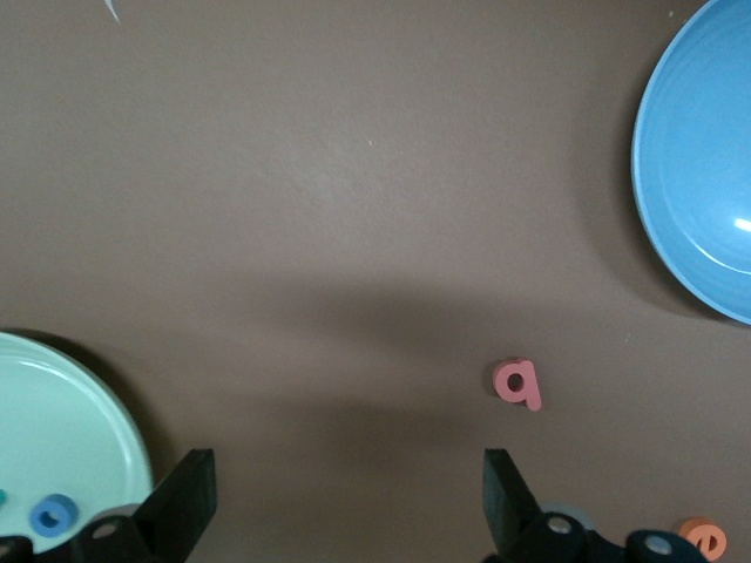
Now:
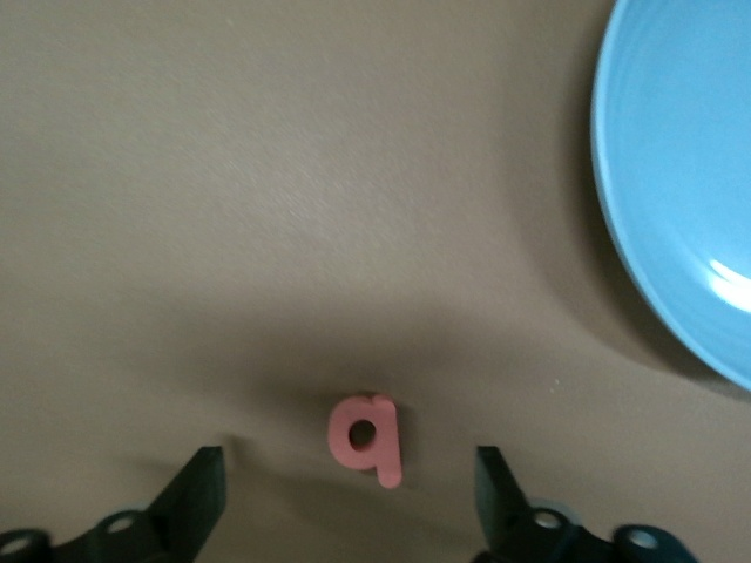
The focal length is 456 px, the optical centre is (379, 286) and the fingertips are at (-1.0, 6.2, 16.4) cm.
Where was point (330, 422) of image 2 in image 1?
[495, 377]
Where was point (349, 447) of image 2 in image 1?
[508, 390]
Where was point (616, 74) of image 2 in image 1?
[649, 119]
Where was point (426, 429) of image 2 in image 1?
[551, 374]
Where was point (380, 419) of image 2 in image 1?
[525, 372]
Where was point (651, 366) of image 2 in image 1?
[689, 316]
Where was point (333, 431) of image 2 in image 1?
[498, 381]
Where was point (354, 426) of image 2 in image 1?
[510, 377]
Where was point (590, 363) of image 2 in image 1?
[648, 319]
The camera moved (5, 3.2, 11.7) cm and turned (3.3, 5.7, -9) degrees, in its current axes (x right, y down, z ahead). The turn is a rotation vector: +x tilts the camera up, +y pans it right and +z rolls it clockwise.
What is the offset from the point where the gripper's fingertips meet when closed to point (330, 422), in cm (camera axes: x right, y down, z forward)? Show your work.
In image 1: (495, 377)
Lens distortion: small
With the camera's turn undone = (495, 377) rotated by (-3.3, -5.7, 9) degrees = (432, 416)
Shift in x = 432 - 330 = 102 px
Pixels from centre = 432 - 379 = 53 px
Depth = (focal length * move right - pixels from centre * move ahead) / shift = (456 * 5 - 53 * 11.7) / 102 = (2280 - 620.1) / 102 = 1659.9 / 102 = 16.3 cm
Right of the camera = (x - centre x) * depth / focal length = (330 - 379) * 16.3 / 456 = -1.8 cm
Down from the camera = (y - centre y) * depth / focal length = (422 - 286) * 16.3 / 456 = 4.9 cm
Offset = (right, down, depth) - fingertips = (-1.8, 4.9, 16.3) - (-1.0, 6.2, 16.4) = (-0.8, -1.3, -0.1) cm
Between the fingers? maybe
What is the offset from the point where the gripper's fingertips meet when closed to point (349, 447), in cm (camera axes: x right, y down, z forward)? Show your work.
In image 1: (508, 390)
Lens distortion: small
With the camera's turn undone = (508, 390) rotated by (-3.3, -5.7, 9) degrees = (442, 431)
Shift in x = 442 - 349 = 93 px
Pixels from centre = 442 - 379 = 63 px
Depth = (focal length * move right - pixels from centre * move ahead) / shift = (456 * 5 - 63 * 11.7) / 93 = (2280 - 737.1) / 93 = 1542.9 / 93 = 16.6 cm
Right of the camera = (x - centre x) * depth / focal length = (349 - 379) * 16.6 / 456 = -1.1 cm
Down from the camera = (y - centre y) * depth / focal length = (447 - 286) * 16.6 / 456 = 5.9 cm
Offset = (right, down, depth) - fingertips = (-1.1, 5.9, 16.6) - (-1.0, 6.2, 16.4) = (-0.1, -0.3, 0.2) cm
Between the fingers? yes
